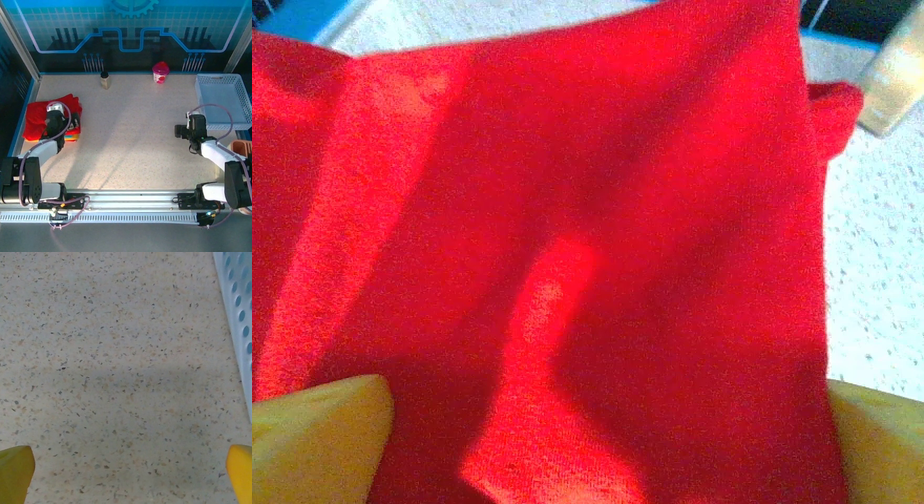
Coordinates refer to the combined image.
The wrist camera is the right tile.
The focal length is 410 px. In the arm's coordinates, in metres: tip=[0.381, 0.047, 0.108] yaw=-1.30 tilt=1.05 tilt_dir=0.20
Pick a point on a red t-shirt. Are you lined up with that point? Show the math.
Red t-shirt: pixel (567, 210)
Going straight down, the gripper lands at: (593, 401)
Error right in the picture ≈ -0.008 m
Error up in the picture ≈ 0.048 m
Picture right, in the arm's axes = (cos(yaw), sin(yaw)) = (cos(-1.30), sin(-1.30)) = (0.267, -0.964)
Picture up, in the arm's axes = (-sin(yaw), cos(yaw)) = (0.964, 0.267)
Move = error right · picture right + error up · picture up = -0.008 · (0.267, -0.964) + 0.048 · (0.964, 0.267) = (0.044, 0.021) m
Goal = tip + move = (0.381, 0.047) + (0.044, 0.021) = (0.425, 0.068) m
Distance to move = √(0.044² + 0.021²) = 0.049 m
Lined up (within 0.02 m)? 0.049 ≥ 0.02, so no
